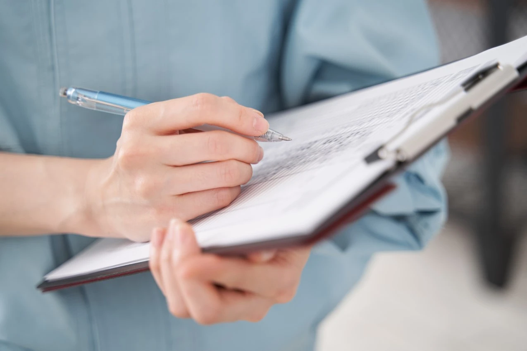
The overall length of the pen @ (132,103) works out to 163 mm.
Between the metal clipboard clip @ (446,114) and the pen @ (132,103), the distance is 216 mm.
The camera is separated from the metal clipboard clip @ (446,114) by 325 mm.
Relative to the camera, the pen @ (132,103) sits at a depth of 436 mm.
